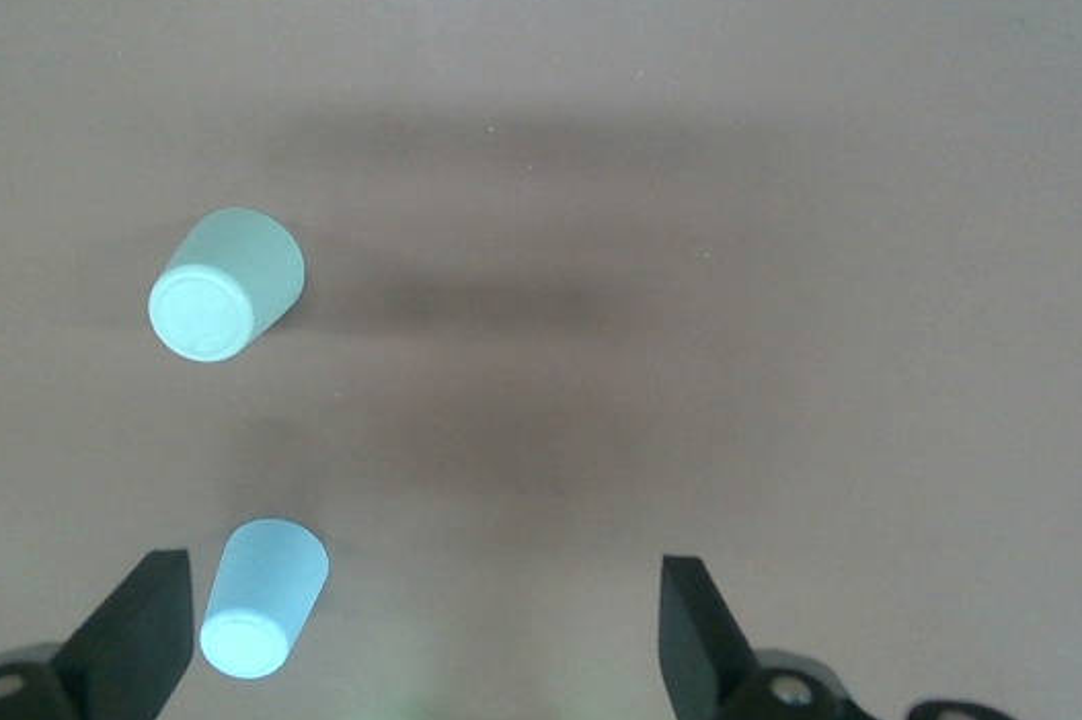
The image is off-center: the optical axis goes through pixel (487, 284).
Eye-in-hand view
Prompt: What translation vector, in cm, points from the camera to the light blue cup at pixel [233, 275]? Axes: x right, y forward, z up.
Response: (-13.2, 41.0, 0.4)

